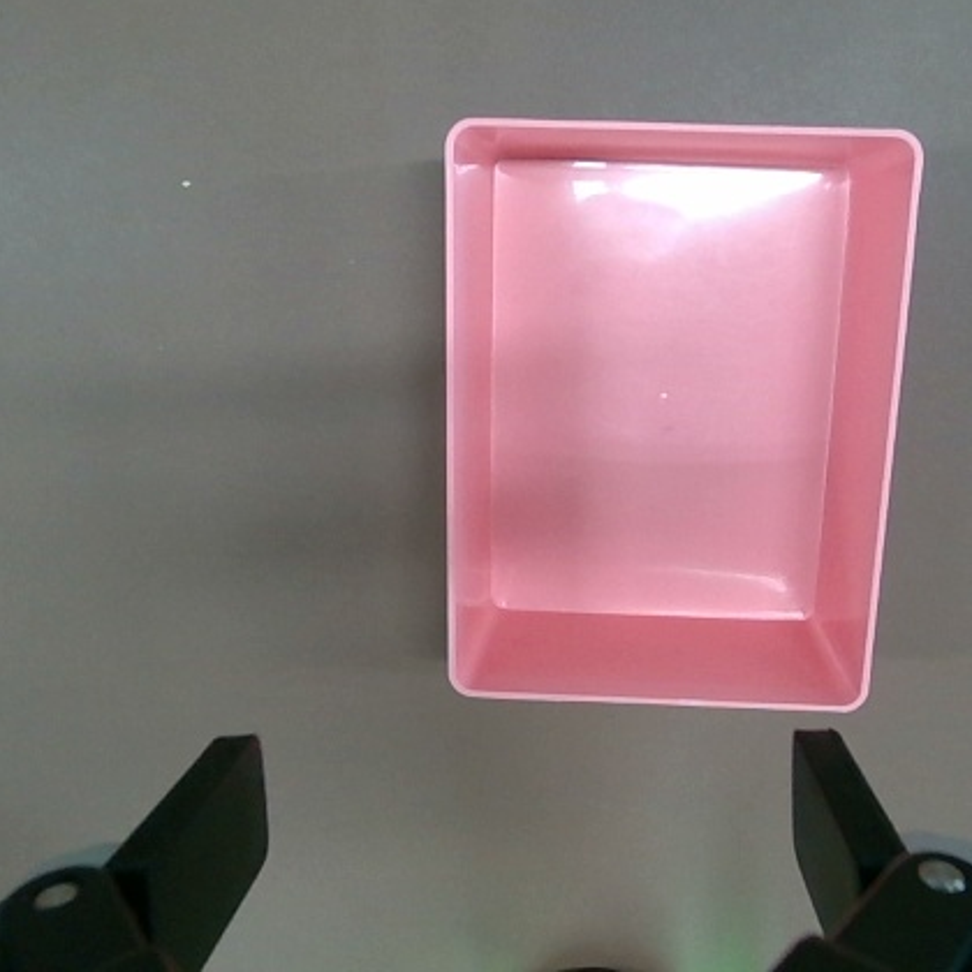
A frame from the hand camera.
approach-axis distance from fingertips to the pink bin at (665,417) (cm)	41.8
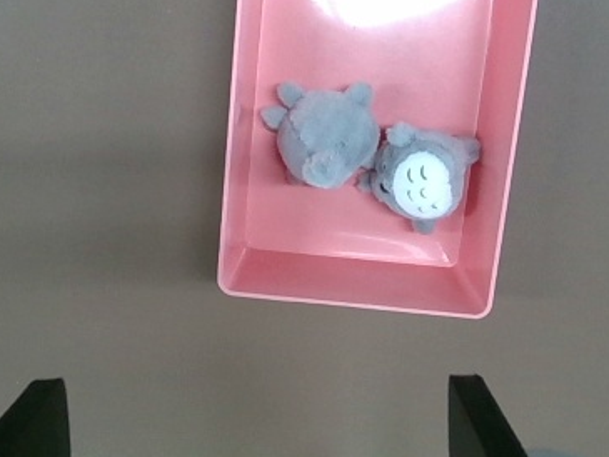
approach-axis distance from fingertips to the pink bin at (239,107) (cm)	41.8
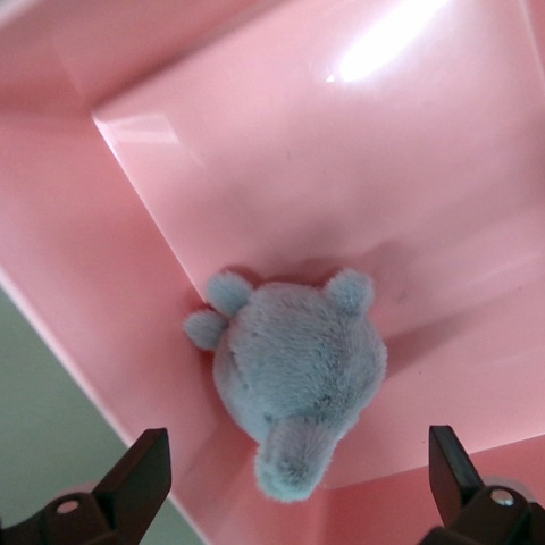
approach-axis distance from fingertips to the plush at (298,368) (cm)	4.4
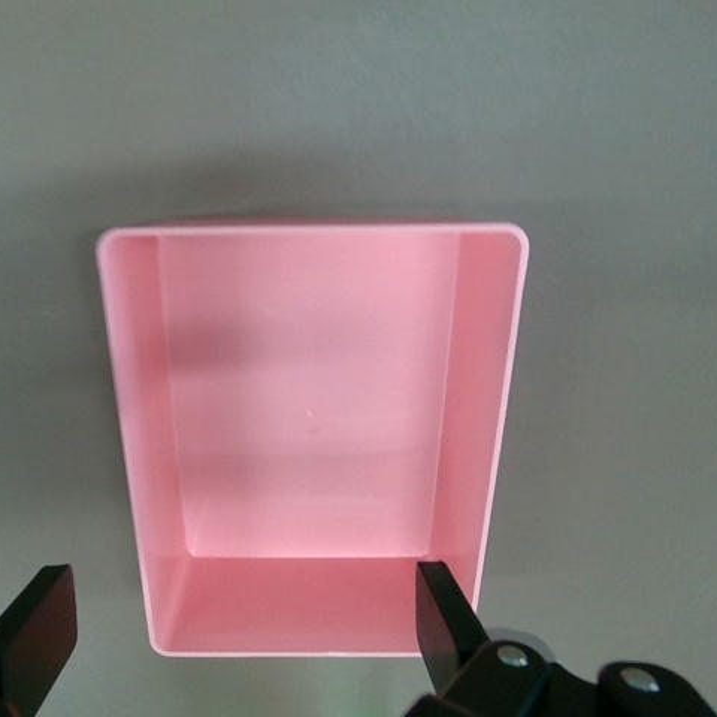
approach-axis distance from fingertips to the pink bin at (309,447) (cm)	31.1
